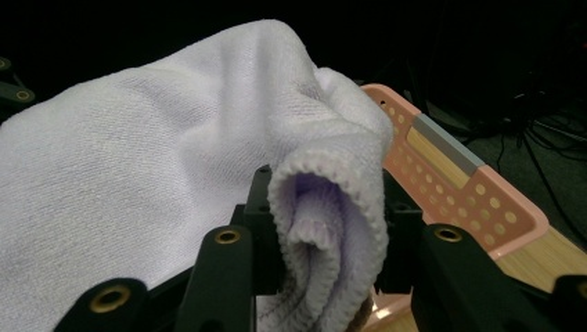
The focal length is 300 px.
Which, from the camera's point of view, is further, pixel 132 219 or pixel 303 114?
pixel 132 219

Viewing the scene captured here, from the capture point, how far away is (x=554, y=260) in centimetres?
27.8

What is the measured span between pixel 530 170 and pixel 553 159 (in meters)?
0.13

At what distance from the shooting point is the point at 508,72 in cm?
121.5

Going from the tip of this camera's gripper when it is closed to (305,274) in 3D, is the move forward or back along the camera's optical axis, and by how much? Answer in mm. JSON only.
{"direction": "back", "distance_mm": 31}

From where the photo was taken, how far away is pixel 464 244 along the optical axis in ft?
0.21

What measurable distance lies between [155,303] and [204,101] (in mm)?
107

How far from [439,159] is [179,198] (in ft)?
1.09

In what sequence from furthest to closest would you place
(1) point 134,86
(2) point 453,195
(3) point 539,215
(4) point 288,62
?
(2) point 453,195, (3) point 539,215, (1) point 134,86, (4) point 288,62

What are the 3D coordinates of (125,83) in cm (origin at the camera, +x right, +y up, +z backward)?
(-8.0, 3.9, -14.4)

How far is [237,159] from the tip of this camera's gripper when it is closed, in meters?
0.04

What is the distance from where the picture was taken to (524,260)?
27.7 cm

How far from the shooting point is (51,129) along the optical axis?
12.1 centimetres

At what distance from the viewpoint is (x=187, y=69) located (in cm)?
16.2

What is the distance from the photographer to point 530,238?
7.90 inches

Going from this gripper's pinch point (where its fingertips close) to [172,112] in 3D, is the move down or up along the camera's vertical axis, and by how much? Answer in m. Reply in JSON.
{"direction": "up", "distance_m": 0.033}

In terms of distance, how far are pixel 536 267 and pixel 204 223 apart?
1.004 ft

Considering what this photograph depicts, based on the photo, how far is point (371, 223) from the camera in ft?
0.23

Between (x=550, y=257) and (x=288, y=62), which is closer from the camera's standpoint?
(x=288, y=62)

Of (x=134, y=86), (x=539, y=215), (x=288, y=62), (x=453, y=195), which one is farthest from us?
(x=453, y=195)

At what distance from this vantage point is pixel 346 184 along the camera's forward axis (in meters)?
0.07

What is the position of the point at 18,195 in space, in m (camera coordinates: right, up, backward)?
(-0.096, -0.011, -0.105)

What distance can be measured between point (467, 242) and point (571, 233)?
1347mm

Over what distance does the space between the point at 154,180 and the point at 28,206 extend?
0.04 m

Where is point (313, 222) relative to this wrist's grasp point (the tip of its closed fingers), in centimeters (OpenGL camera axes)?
(-0.4, -0.7, 3.8)

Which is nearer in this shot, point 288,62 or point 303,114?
point 303,114

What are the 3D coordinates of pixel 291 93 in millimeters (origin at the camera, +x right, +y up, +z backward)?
(-1, 25, -104)
